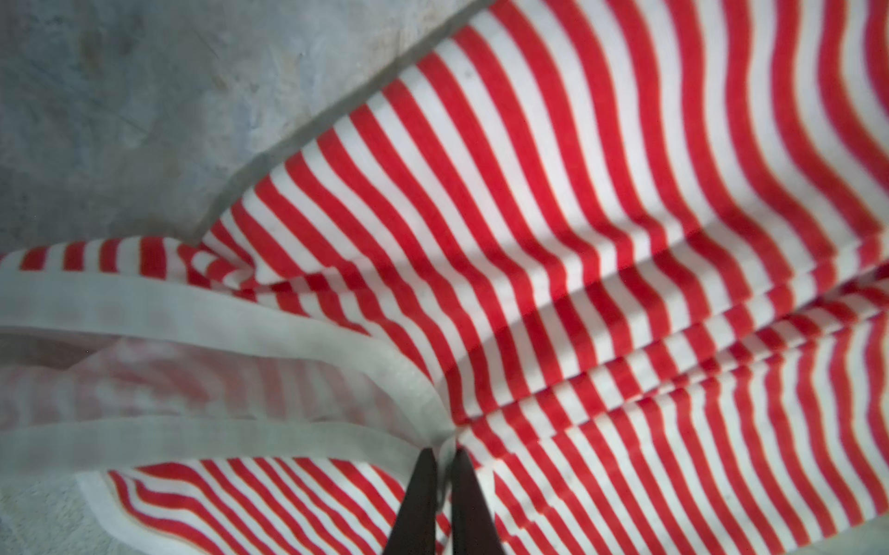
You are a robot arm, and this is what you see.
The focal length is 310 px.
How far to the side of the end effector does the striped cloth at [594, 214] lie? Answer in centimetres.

Right 4.1 cm.

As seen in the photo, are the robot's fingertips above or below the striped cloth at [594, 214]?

Below.

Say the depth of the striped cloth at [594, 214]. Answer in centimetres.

8.1 cm.

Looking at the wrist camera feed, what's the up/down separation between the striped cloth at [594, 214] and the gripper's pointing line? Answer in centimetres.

Up 6.6 cm.

